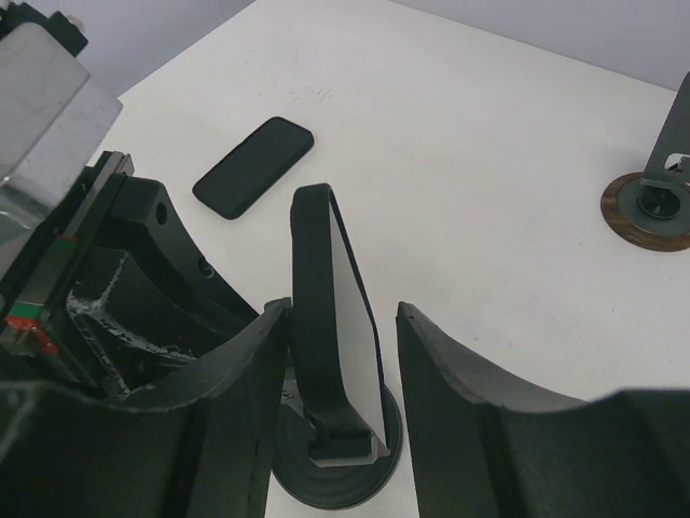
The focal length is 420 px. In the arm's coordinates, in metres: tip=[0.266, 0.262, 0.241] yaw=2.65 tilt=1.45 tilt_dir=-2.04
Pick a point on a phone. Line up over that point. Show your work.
Phone: at (229, 189)
Where the gripper would land: (342, 314)
Gap right in the image: about -0.164 m
Gap up in the image: about 0.267 m
Image right, in the arm's axes = (cos(yaw), sin(yaw)) = (cos(2.65), sin(2.65)) = (-0.882, 0.472)
Image up, in the arm's axes = (-sin(yaw), cos(yaw)) = (-0.472, -0.882)
Move = gap right * image right + gap up * image up = -0.164 * (-0.882, 0.472) + 0.267 * (-0.472, -0.882) = (0.019, -0.313) m
New position = tip + move = (0.266, 0.262) + (0.019, -0.313) = (0.285, -0.051) m
Length of the move = sqrt(0.019^2 + (-0.313)^2) = 0.314 m
Lined up already (within 0.02 m)? 0.314 >= 0.02, so no
